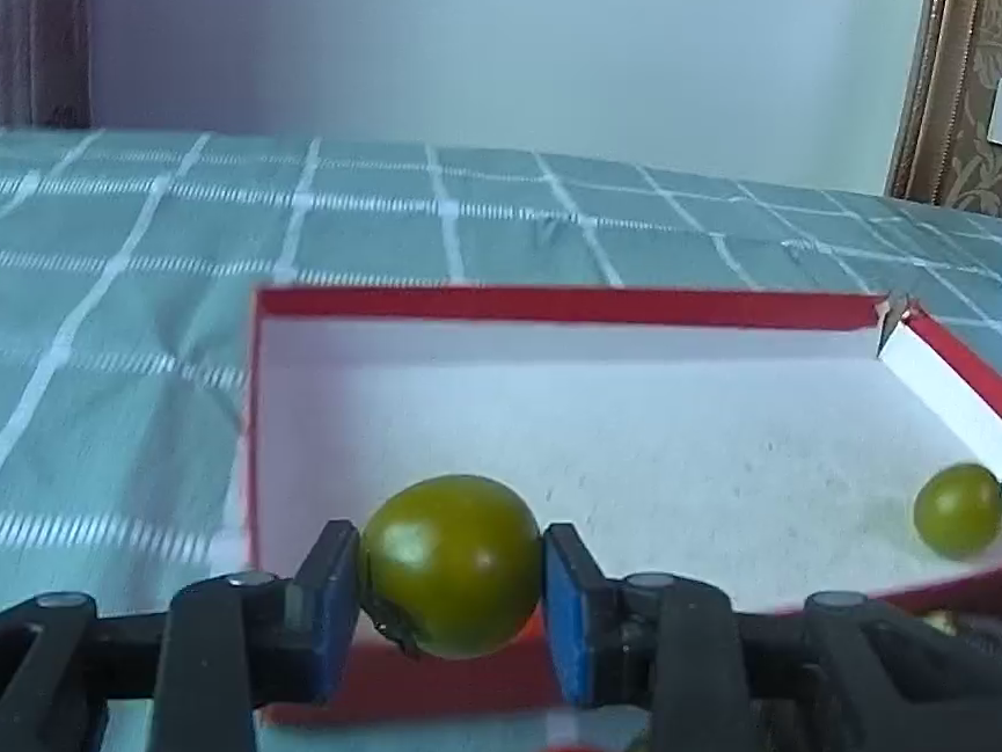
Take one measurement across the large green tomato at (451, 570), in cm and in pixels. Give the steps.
Physical span ≈ 3.2 cm
Edge pixels: (451, 475), (451, 658)
Apparent span = 658 − 475 = 183 px
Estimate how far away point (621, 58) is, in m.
1.13
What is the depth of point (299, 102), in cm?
123.2
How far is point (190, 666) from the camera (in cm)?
8.0
